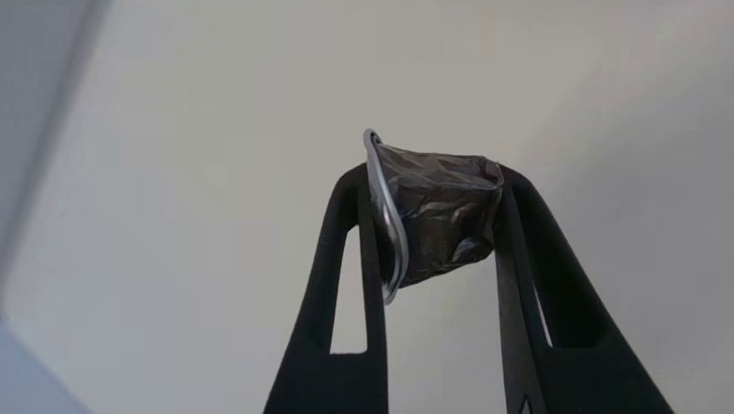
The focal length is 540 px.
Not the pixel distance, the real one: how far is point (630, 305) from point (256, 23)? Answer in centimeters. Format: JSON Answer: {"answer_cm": 25.7}
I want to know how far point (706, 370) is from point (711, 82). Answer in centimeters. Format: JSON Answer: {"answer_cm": 13.9}
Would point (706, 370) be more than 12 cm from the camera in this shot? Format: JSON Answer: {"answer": true}
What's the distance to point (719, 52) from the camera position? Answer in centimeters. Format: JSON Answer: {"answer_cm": 22.4}
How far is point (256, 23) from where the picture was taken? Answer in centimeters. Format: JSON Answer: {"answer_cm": 31.7}
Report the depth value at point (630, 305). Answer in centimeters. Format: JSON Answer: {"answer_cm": 26.3}
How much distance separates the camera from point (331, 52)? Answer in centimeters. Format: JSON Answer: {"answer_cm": 30.1}
